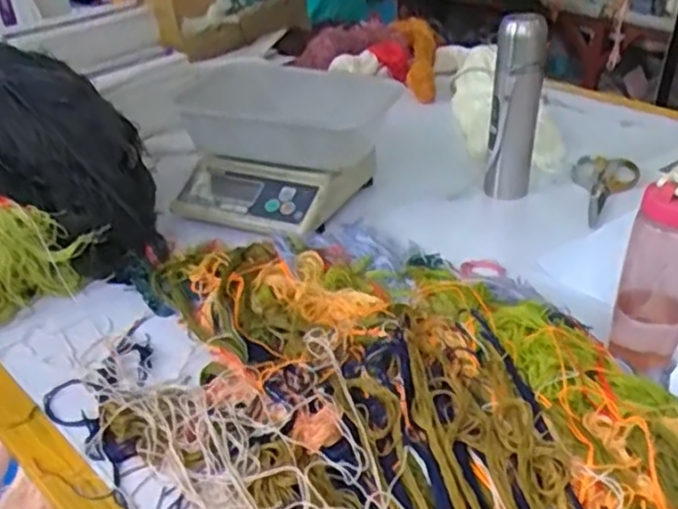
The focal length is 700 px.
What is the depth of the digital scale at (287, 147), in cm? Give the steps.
Edge pixels: (178, 100), (397, 100)
Real size ≈ 29.4 cm
Apparent size = 397 − 178 = 219 px
Distance from the camera = focal length × real size ÷ apparent size = 700 × 29.4 ÷ 219 = 94.0 cm
